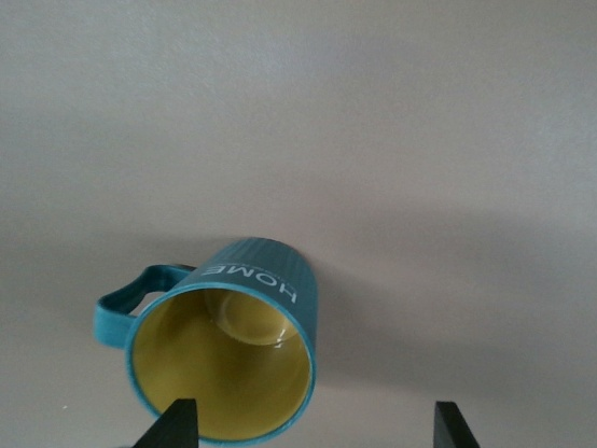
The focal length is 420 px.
Operator: Find the left/right offset of the cup relative to the tips of the gripper. No need to be exact.
Robot: Left by 7 centimetres
Operator: What distance separates the cup from the camera? No need to be exact.
Robot: 27 centimetres
